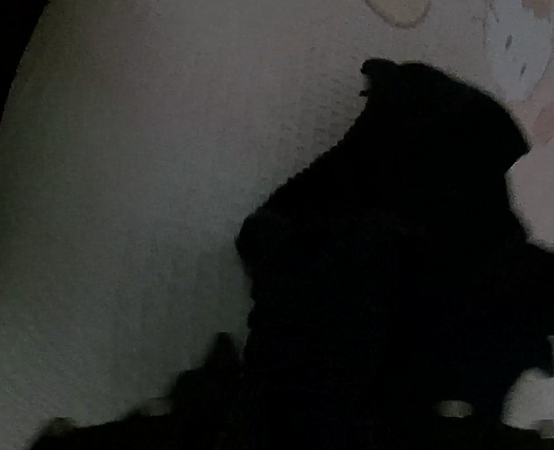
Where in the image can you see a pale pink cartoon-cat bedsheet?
(138,147)

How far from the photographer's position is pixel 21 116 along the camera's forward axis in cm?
11.9

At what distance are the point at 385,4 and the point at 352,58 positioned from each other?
2.25 inches

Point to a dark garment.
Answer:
(393, 203)

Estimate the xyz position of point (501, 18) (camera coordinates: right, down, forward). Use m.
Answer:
(0.207, -0.203, 0.235)

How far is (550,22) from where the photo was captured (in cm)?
24.2

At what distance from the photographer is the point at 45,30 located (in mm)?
120

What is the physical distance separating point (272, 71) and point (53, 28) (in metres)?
0.122

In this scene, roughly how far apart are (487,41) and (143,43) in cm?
29.5

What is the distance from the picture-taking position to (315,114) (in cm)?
19.2

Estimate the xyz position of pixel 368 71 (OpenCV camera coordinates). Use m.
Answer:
(0.058, -0.101, 0.205)

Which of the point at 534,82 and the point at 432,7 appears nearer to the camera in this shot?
the point at 432,7

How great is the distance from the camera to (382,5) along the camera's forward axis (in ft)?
0.662

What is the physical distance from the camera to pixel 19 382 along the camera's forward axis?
0.347 feet

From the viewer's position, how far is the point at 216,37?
6.43 inches

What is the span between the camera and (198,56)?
0.159 m

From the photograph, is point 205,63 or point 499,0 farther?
point 499,0

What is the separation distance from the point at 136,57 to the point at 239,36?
0.188 feet

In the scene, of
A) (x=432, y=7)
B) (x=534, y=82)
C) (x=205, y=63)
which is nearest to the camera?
(x=205, y=63)
